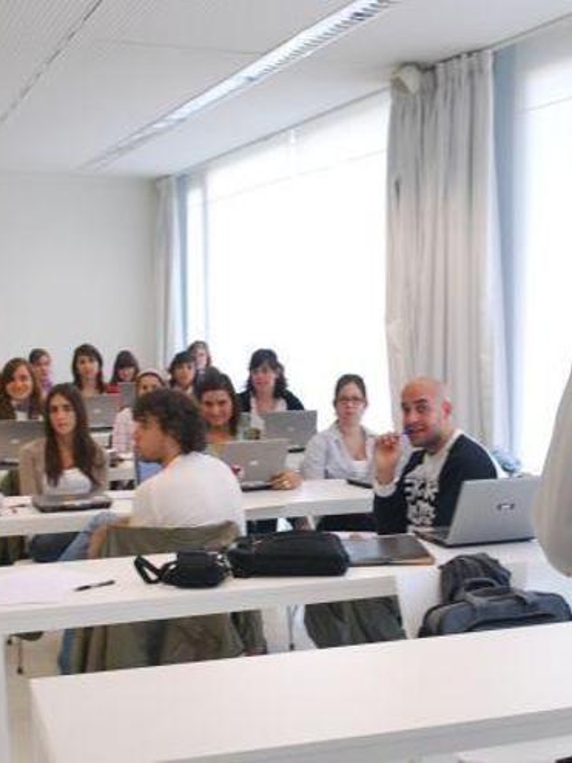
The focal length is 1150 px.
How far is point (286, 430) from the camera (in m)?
6.641
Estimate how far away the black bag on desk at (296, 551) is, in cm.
321.3
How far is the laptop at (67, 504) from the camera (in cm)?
450.2
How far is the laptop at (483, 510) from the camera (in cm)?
349.6
